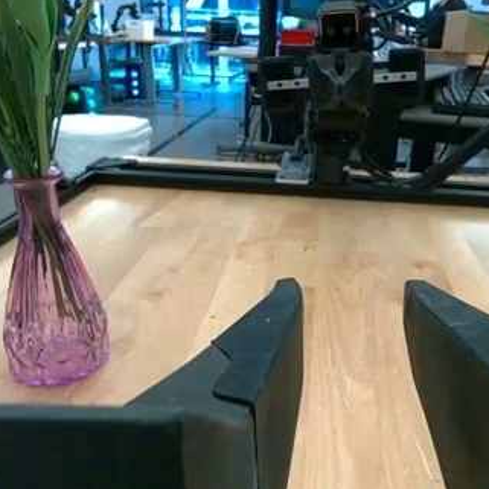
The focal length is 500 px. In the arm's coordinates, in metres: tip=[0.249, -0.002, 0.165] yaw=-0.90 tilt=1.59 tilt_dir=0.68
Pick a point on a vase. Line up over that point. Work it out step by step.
Vase: at (57, 334)
Where the gripper would land: below the image
Error right in the image ≈ -0.177 m
Error up in the image ≈ 0.190 m
Image right, in the arm's axes = (cos(yaw), sin(yaw)) = (cos(-0.90), sin(-0.90)) = (0.622, -0.783)
Image up, in the arm's axes = (-sin(yaw), cos(yaw)) = (0.783, 0.622)
Move = error right × image right + error up × image up = -0.177 × (0.622, -0.783) + 0.190 × (0.783, 0.622) = (0.039, 0.257) m
Goal = tip + move = (0.249, -0.002) + (0.039, 0.257) = (0.288, 0.255) m
Length of the move = √(0.039² + 0.257²) = 0.260 m
Lined up to begin with (within 0.02 m)? 0.260 ≥ 0.02, so no
